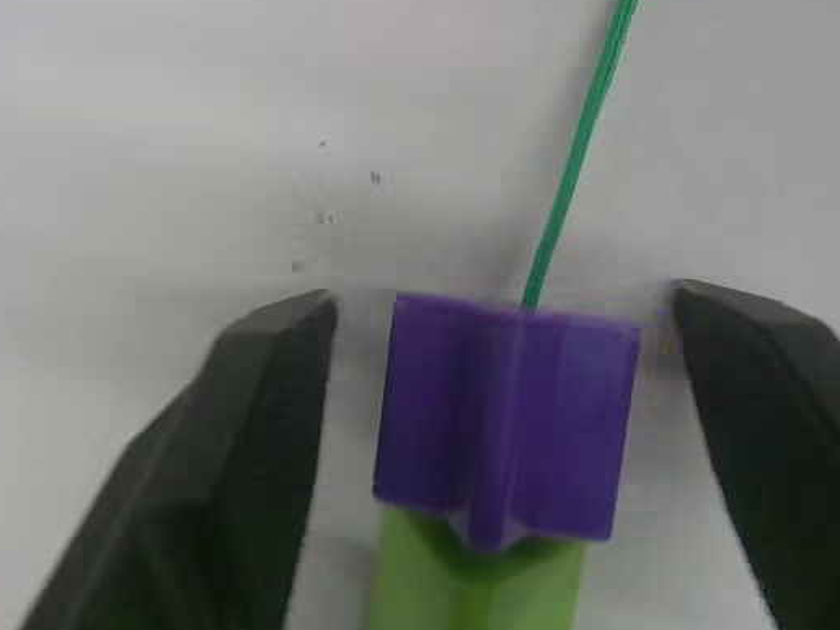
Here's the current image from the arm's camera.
A gripper closing on the purple block at 504,397 needs an opening of about 3.1 centimetres.
